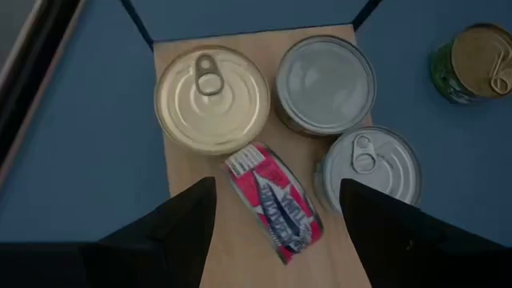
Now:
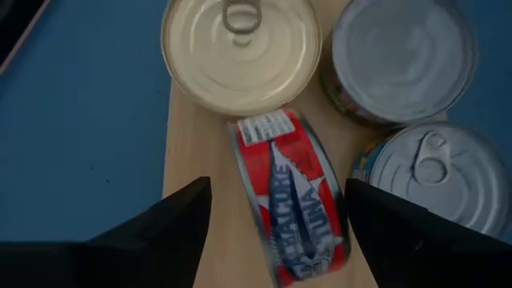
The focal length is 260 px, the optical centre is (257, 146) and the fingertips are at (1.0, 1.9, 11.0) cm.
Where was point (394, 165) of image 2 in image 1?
[338, 163]
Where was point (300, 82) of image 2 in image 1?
[260, 121]
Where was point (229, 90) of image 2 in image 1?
[211, 137]
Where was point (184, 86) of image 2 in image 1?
[176, 139]
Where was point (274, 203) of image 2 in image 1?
[265, 208]
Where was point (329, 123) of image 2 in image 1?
[288, 142]
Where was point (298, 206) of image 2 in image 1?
[281, 206]
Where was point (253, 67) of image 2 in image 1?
[225, 116]
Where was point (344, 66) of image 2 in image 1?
[289, 103]
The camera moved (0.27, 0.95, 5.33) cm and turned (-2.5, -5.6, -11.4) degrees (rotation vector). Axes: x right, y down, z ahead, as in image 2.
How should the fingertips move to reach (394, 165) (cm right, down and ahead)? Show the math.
In image 1: (338, 163)
Lens distortion: small
With the camera's turn undone = (338, 163) rotated by (2.5, 5.6, 11.4) degrees = (362, 171)
Shift in x = 362 - 394 = -32 px
Pixels from centre = 362 - 257 = 105 px
Depth = (focal length · move right - pixels from centre · move ahead) / shift = (260 · 0.27 - 105 · 5.33) / (-32) = (70.2 - 559.65) / (-32) = -489.45 / (-32) = 15.3 cm
Right of the camera = (x - centre x) · depth / focal length = (394 - 257) · 15.3 / 260 = 8.1 cm
Down from the camera = (y - centre y) · depth / focal length = (165 - 146) · 15.3 / 260 = 1.1 cm
From the fingertips = (right, down, depth) - fingertips = (8.1, 1.1, 15.3) - (1.0, 1.9, 11.0) = (7.1, -0.8, 4.3) cm
Between the fingers? no
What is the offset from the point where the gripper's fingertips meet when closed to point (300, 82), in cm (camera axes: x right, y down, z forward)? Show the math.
In image 1: (260, 121)
Lens distortion: small
With the camera's turn undone = (260, 121) rotated by (2.5, 5.6, 11.4) degrees = (292, 113)
Shift in y = 113 - 82 = 31 px
Pixels from centre = 113 - 146 = -33 px
Depth = (focal length · move down - pixels from centre · move ahead) / shift = (260 · 0.95 - (-33) · 5.33) / 31 = (247 - (-175.89)) / 31 = 422.89 / 31 = 13.6 cm
Right of the camera = (x - centre x) · depth / focal length = (300 - 257) · 13.6 / 260 = 2.2 cm
Down from the camera = (y - centre y) · depth / focal length = (82 - 146) · 13.6 / 260 = -3.3 cm
From the fingertips = (right, down, depth) - fingertips = (2.2, -3.3, 13.6) - (1.0, 1.9, 11.0) = (1.2, -5.2, 2.6) cm
Between the fingers? no
